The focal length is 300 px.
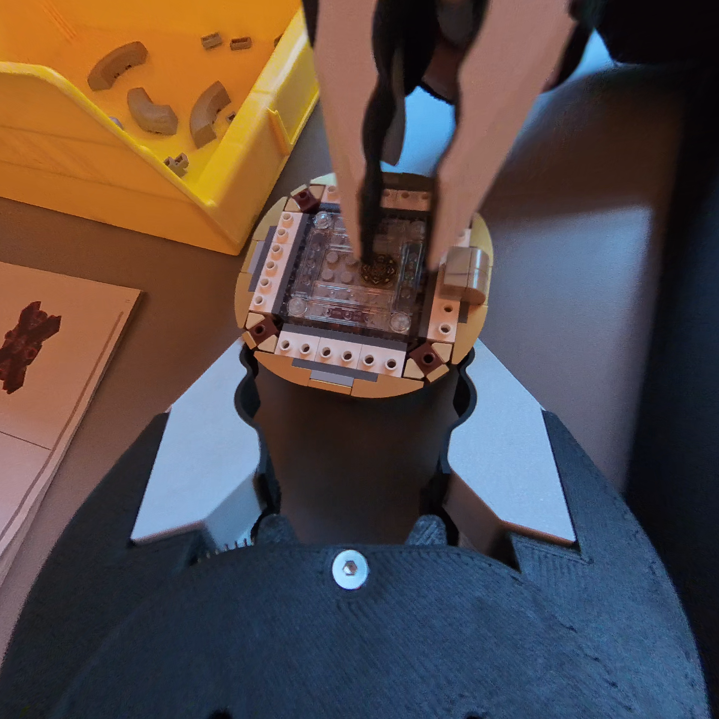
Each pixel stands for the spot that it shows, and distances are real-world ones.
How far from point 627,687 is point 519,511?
2.5 cm

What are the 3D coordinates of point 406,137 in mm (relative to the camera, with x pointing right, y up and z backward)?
(30, 142, -193)

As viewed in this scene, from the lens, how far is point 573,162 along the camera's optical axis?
6.78 inches

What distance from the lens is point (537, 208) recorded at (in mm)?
167

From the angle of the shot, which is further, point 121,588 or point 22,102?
point 22,102

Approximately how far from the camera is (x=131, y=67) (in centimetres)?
24.9

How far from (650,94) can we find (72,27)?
1.522 feet

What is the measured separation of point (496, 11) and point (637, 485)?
16.1cm

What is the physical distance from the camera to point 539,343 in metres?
0.145

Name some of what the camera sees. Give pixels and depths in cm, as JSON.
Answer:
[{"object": "yellow bin", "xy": [218, 167], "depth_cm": 13.7}, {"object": "tan block", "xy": [465, 276], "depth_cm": 10.2}, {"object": "round tan lego model", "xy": [338, 330], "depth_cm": 11.6}, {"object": "open instruction booklet", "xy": [58, 342], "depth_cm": 17.9}, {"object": "dark printed round tile", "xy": [379, 269], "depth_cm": 11.6}]

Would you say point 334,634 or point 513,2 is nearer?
point 334,634

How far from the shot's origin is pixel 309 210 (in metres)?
0.129

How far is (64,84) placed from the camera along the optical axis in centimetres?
8.5

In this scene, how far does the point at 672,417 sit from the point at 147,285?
0.884ft

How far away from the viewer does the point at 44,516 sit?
0.151 m

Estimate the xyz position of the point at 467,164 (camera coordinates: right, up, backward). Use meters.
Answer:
(0.030, 0.054, -0.083)

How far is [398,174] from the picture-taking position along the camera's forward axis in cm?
12.6

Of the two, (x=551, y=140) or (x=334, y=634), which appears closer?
(x=334, y=634)
